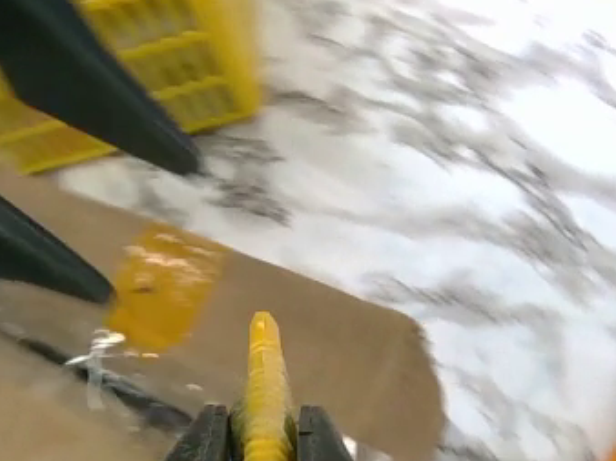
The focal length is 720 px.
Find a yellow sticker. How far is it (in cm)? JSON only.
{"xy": [172, 268], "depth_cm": 33.0}
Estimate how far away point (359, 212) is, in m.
0.52
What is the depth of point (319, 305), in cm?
30.5
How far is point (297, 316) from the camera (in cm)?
30.6
